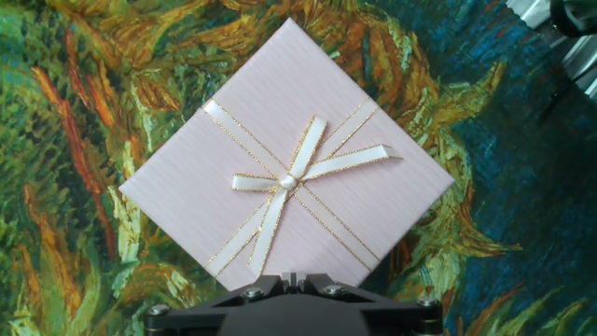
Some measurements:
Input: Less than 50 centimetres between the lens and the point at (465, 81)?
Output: yes
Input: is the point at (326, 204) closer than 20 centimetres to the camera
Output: no
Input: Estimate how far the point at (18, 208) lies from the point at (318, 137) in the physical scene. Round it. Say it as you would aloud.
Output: twenty-two centimetres
